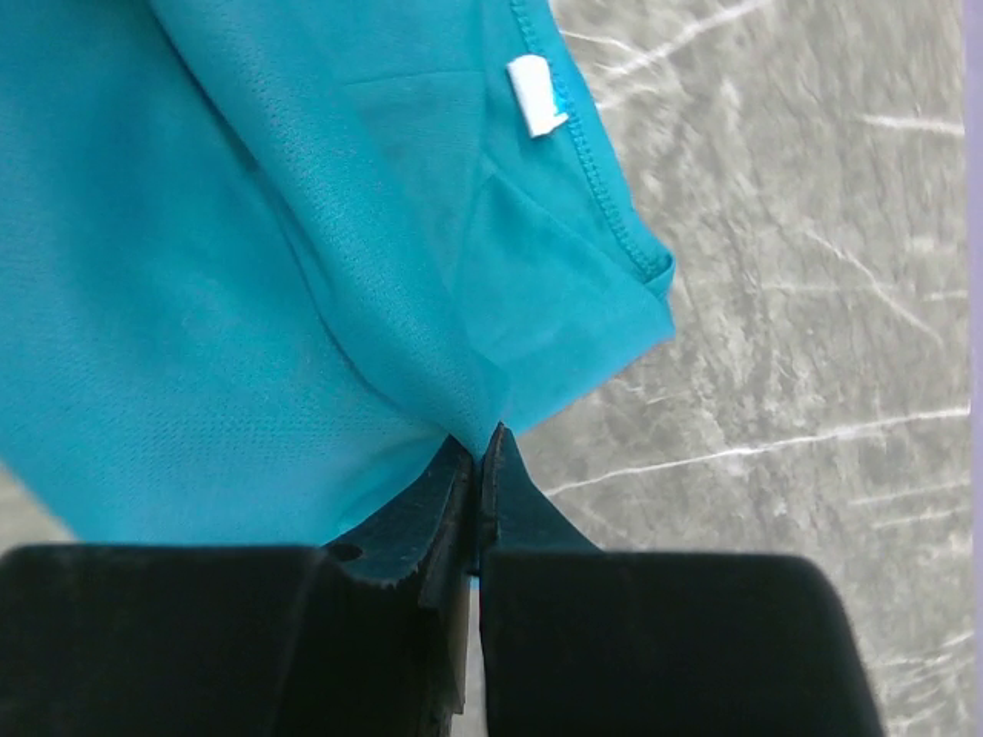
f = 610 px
Give me the width of the white label located at x=535, y=95, please. Use millimetres. A rough figure will do.

13 millimeters.

